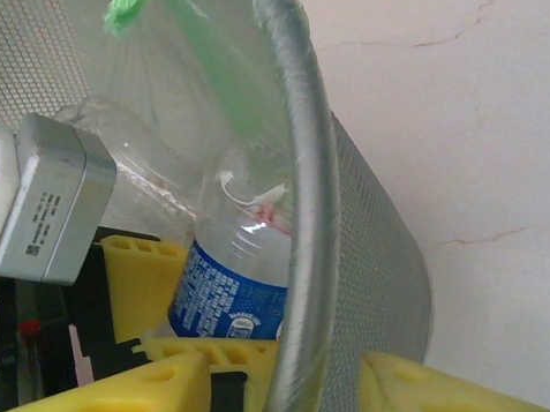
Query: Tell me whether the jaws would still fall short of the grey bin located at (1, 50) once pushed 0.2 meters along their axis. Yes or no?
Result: no
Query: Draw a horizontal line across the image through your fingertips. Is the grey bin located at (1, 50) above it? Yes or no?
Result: yes
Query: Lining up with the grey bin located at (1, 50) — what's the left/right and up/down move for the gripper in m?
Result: 0.129 meters left, then 0.046 meters up
